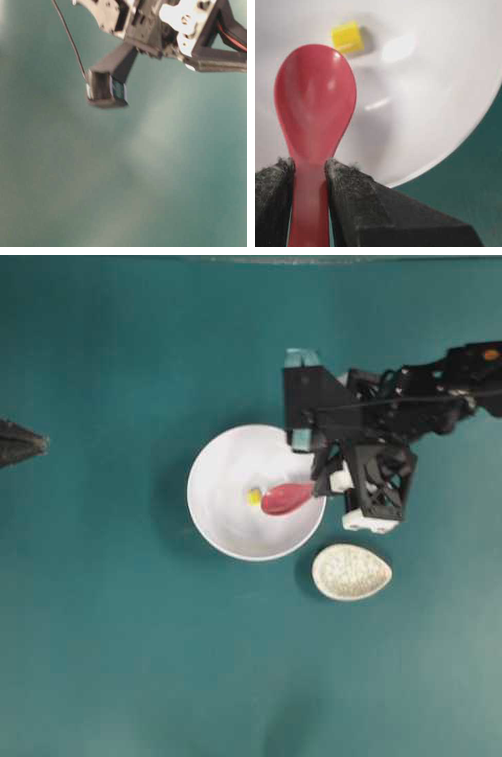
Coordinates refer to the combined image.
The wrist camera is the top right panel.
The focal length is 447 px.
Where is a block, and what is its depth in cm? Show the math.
Location: (347, 36)
Edges: (332, 42), (360, 34)
Size in the image = sqrt((360 - 332)^2 + (42 - 34)^2) = 29 px
Physical size ≈ 1.5 cm
Distance = focal length * physical size / size in the image = 447 * 1.5 / 29 = 23.1 cm
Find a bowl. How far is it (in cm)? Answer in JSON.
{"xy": [444, 84], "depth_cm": 21.7}
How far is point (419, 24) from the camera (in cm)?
23.4
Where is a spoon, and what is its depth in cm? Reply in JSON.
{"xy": [315, 97], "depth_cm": 18.7}
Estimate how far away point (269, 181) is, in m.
0.121
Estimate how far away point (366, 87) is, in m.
0.241
